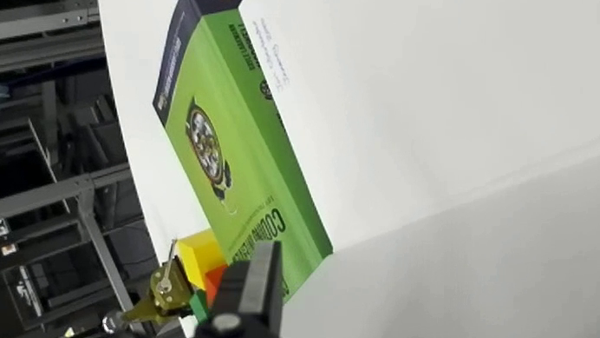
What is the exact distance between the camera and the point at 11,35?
2034 millimetres

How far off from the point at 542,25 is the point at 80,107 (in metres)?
3.610

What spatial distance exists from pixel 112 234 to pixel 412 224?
386.1 centimetres

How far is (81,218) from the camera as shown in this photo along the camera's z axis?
3486 mm

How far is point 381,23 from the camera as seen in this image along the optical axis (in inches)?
11.21

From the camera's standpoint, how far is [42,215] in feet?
12.513

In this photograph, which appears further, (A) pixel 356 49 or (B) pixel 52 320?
(B) pixel 52 320

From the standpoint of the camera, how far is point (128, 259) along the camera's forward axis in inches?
162.15

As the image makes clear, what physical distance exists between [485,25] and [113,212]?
3.644 metres

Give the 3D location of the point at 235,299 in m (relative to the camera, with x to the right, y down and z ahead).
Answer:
(-0.014, 0.028, 0.128)

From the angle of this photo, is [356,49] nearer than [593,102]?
No

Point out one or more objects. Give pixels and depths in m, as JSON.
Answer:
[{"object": "page block", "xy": [488, 35], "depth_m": 0.231}]

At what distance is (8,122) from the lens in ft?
13.486

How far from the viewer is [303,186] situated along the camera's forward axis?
407mm

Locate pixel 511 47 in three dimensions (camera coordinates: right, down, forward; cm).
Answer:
(8.0, -4.6, 22.2)

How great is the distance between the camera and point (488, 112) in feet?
0.794

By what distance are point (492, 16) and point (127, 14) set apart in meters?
0.576
